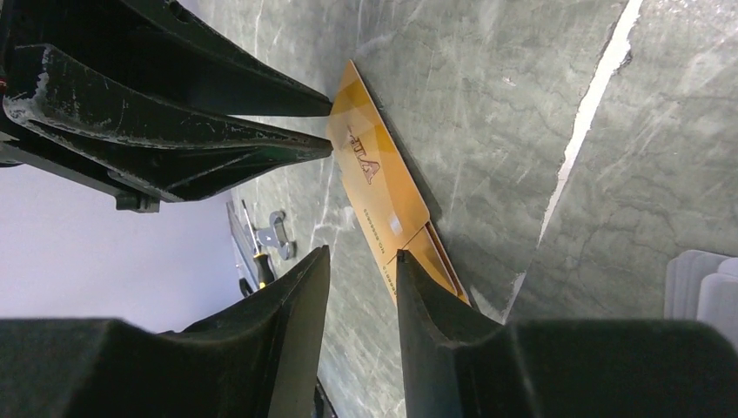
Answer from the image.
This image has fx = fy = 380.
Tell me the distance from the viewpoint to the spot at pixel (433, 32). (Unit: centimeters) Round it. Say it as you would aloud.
Thirteen centimetres

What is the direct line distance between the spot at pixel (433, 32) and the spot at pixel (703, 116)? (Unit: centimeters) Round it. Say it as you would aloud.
Eight centimetres

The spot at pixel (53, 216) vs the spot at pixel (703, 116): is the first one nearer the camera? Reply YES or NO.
NO

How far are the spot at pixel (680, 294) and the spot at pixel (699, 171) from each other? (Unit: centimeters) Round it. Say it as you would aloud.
Three centimetres

